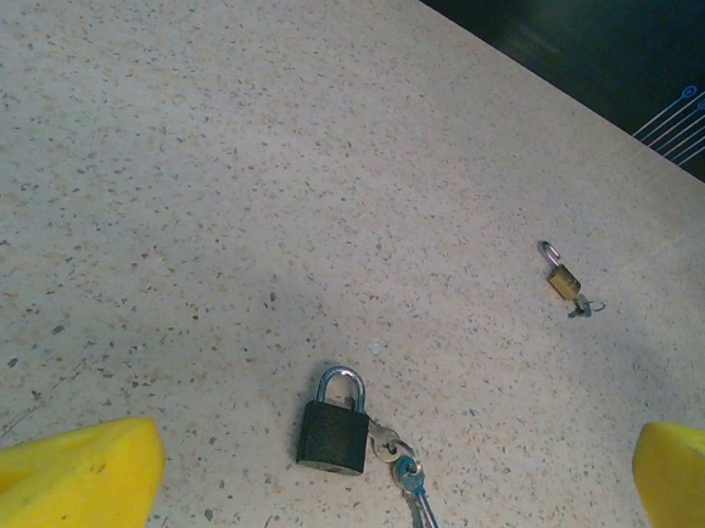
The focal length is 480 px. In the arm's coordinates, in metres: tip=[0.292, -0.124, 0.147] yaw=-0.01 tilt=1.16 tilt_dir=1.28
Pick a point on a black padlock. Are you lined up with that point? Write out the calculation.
Black padlock: pixel (333, 434)
Where the gripper would land if lowered straight down: (211, 519)
Gap right in the picture ≈ 0.044 m
Gap up in the picture ≈ 0.037 m
Picture right, in the arm's axes = (cos(yaw), sin(yaw)) = (cos(-0.01), sin(-0.01)) = (1.000, -0.010)
Picture up, in the arm's axes = (-sin(yaw), cos(yaw)) = (0.010, 1.000)
Move = gap right × picture right + gap up × picture up = 0.044 × (1.000, -0.010) + 0.037 × (0.010, 1.000) = (0.044, 0.037) m
Target = tip + move = (0.292, -0.124) + (0.044, 0.037) = (0.336, -0.087) m
Length of the move = √(0.044² + 0.037²) = 0.057 m
Lined up (within 0.02 m)? 0.057 ≥ 0.02, so no
